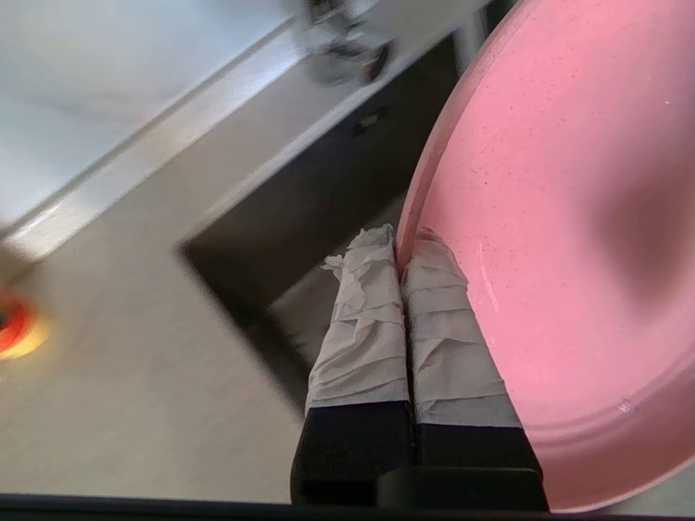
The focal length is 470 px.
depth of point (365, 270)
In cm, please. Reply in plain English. The range from the camera to point (365, 270) is 11.3 cm.
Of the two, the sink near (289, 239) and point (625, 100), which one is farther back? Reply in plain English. Checking the sink near (289, 239) against point (625, 100), the farther from the camera turns out to be the sink near (289, 239).
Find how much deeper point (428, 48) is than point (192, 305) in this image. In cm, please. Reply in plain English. The offset in depth of point (428, 48) relative to point (192, 305) is 8.6 cm.
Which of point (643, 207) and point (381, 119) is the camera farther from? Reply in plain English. Of point (643, 207) and point (381, 119), the one farther from the camera is point (381, 119).
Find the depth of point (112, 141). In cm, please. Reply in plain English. The distance from the camera to point (112, 141) is 49.3 cm.
